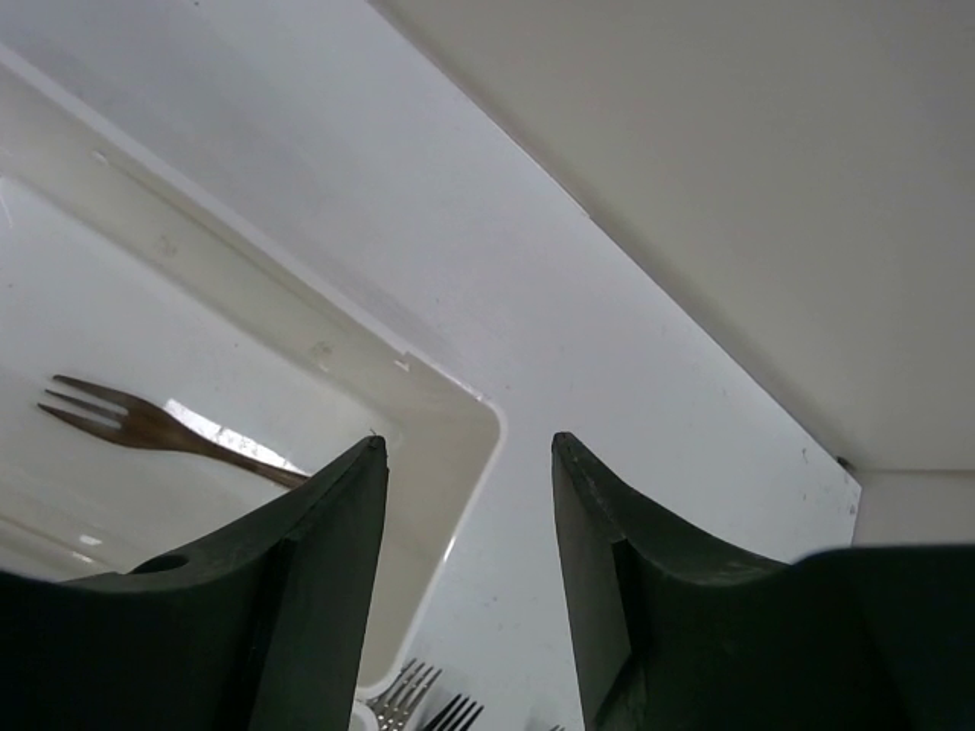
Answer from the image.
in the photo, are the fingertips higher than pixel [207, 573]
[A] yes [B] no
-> A
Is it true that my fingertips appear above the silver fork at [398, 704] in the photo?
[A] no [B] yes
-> B
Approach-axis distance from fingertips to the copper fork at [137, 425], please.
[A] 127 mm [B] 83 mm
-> B
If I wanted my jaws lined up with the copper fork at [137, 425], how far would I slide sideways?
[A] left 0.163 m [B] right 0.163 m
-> A
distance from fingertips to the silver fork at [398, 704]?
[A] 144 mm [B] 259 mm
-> B
